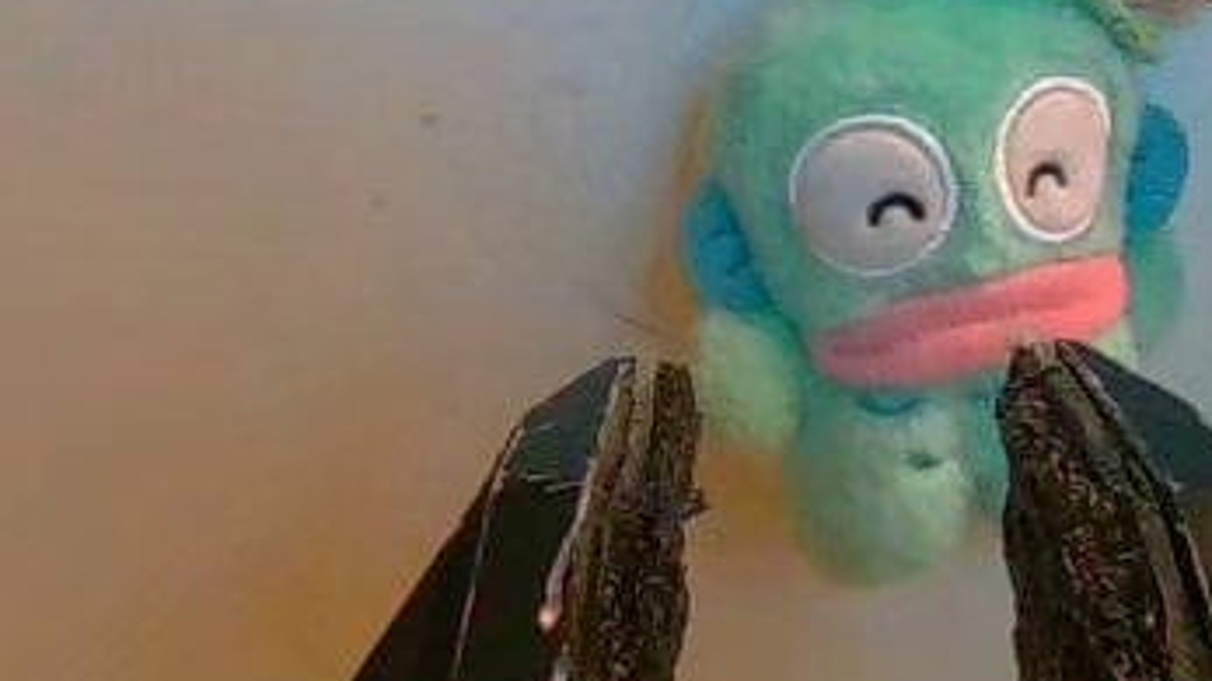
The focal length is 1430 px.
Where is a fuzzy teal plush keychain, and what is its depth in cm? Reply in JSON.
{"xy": [937, 186], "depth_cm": 18.5}
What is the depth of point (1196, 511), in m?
0.081
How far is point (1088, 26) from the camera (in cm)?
19.3
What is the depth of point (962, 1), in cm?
19.0
